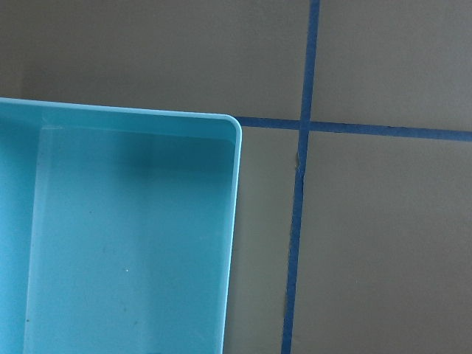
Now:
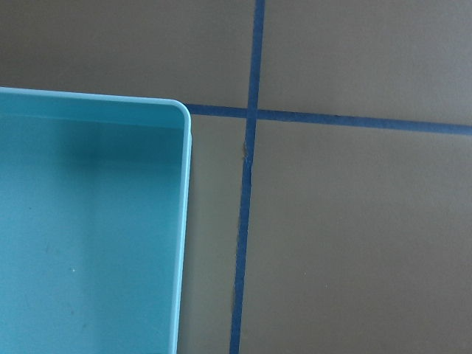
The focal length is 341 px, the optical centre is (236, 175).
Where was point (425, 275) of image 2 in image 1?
out of view
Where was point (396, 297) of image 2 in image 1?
[451, 309]
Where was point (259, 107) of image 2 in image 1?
[312, 119]
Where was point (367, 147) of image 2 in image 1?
[421, 157]
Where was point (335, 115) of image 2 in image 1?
[388, 126]
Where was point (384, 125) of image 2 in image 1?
[438, 136]
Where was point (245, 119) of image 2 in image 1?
[297, 131]
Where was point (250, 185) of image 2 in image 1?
[302, 194]
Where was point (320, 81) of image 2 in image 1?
[372, 93]
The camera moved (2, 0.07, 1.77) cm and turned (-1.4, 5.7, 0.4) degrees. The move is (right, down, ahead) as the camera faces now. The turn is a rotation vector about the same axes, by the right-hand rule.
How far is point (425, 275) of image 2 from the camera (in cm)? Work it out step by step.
In image 1: out of view, so can't triangulate
Estimated depth ~ 36.5 cm
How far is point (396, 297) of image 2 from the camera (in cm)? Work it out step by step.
In image 1: (451, 309)
Lens distortion: small
Without the rotation = (451, 309) rotated by (1.4, -5.7, -0.4) degrees = (405, 291)
Shift in x = 405 - 396 = 9 px, too small to triangulate
Estimated depth ~ 36.5 cm
